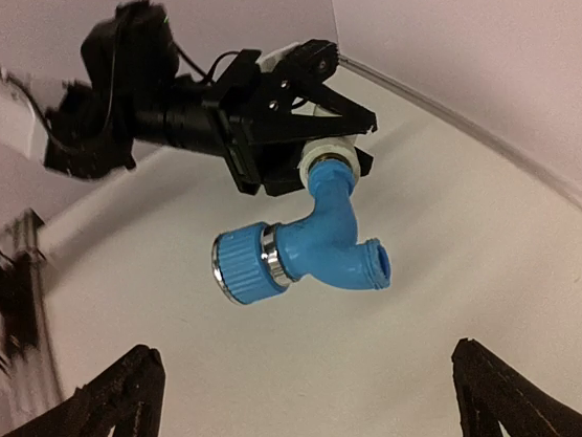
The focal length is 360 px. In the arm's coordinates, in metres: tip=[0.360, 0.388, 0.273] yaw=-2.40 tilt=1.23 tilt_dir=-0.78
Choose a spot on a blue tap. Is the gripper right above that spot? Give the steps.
Blue tap: at (311, 250)
Spot straight below the gripper: (350, 436)
Offset right in the image: about -0.003 m
Offset up in the image: about 0.056 m
Image right, in the arm's axes = (cos(yaw), sin(yaw)) = (cos(-2.40), sin(-2.40)) = (-0.737, -0.675)
Image up, in the arm's axes = (-sin(yaw), cos(yaw)) = (0.675, -0.737)
Move = offset right * image right + offset up * image up = -0.003 * (-0.737, -0.675) + 0.056 * (0.675, -0.737) = (0.040, -0.039) m
New position = tip + move = (0.360, 0.388) + (0.040, -0.039) = (0.400, 0.349) m
Distance to move = sqrt(0.040^2 + (-0.039)^2) = 0.056 m
Lined up (within 0.02 m)? 0.056 >= 0.02, so no
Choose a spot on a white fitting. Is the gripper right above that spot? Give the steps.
White fitting: at (329, 155)
Spot straight below the gripper: (350, 436)
Offset right in the image: about 0.008 m (measured in the arm's xy plane; from this camera angle, the point appears left of the landing spot)
Offset up in the image: about 0.136 m
Image right, in the arm's axes = (cos(yaw), sin(yaw)) = (cos(-2.40), sin(-2.40)) = (-0.737, -0.675)
Image up, in the arm's axes = (-sin(yaw), cos(yaw)) = (0.675, -0.737)
Move = offset right * image right + offset up * image up = 0.008 * (-0.737, -0.675) + 0.136 * (0.675, -0.737) = (0.086, -0.106) m
New position = tip + move = (0.360, 0.388) + (0.086, -0.106) = (0.446, 0.282) m
Distance to move = sqrt(0.086^2 + (-0.106)^2) = 0.136 m
Lined up (within 0.02 m)? 0.136 >= 0.02, so no
